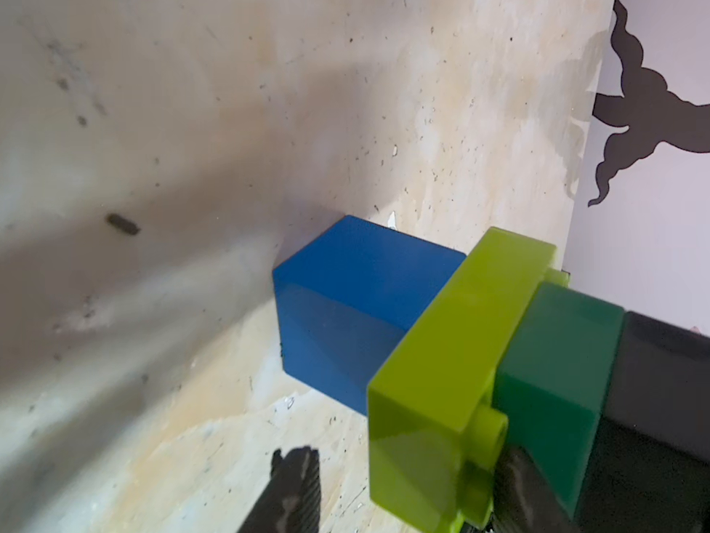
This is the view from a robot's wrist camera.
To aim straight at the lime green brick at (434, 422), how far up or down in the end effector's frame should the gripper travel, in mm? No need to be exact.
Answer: Up by 18mm
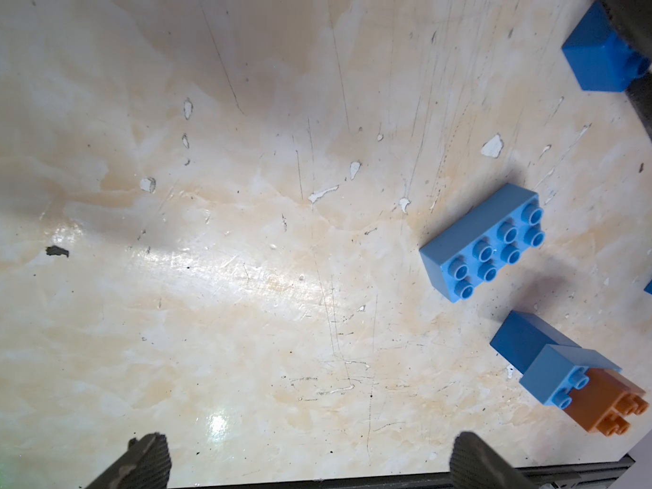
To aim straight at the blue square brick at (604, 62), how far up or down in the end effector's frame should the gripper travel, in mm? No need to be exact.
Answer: Up by 103mm
